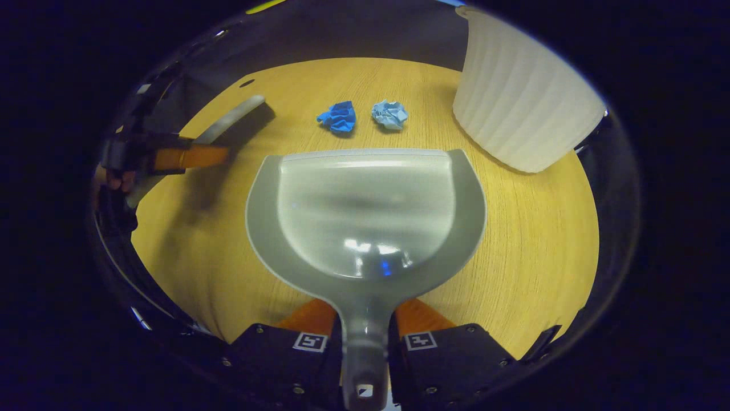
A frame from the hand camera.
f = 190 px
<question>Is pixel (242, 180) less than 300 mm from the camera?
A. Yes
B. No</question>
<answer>A. Yes</answer>
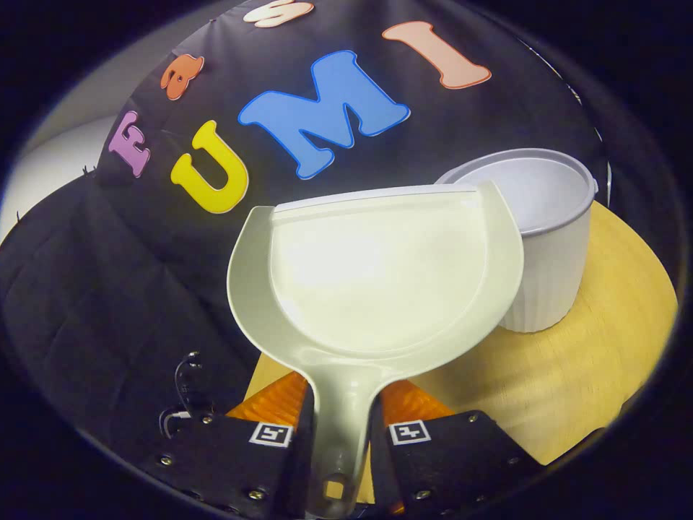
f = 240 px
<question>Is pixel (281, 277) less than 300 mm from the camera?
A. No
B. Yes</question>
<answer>B. Yes</answer>
